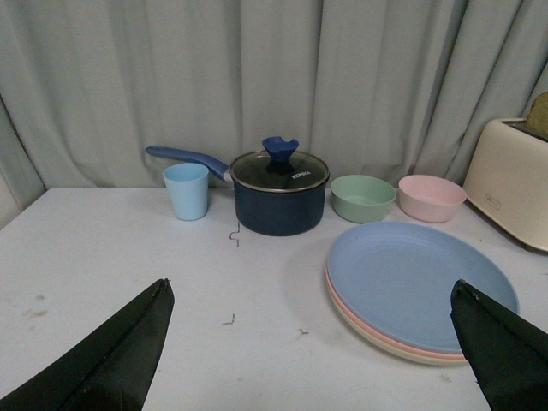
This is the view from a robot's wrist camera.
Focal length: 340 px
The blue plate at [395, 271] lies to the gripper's right.
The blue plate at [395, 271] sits 483 mm from the camera.
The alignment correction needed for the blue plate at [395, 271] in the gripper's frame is 163 mm right and 247 mm down.
